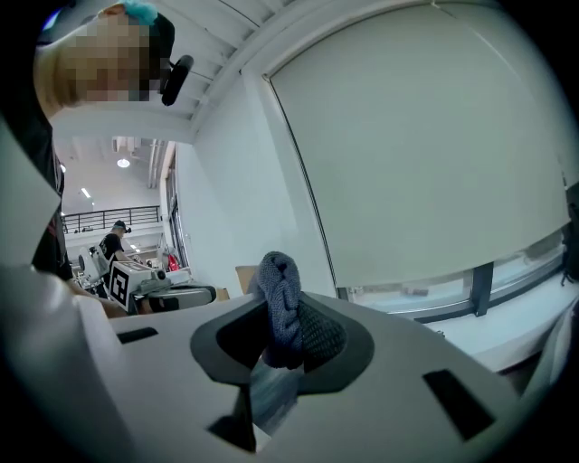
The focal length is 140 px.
Depth of the point at (379, 167) minus depth of the point at (279, 298)?
A. 23.5 cm
B. 49.2 cm

B.

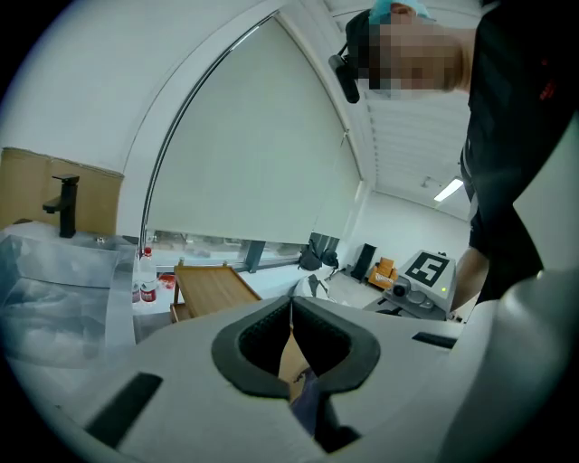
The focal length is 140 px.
Depth of the point at (302, 156) minus depth of the shelf at (210, 290)?
A. 80.1 cm
B. 32.5 cm
C. 51.0 cm

A.

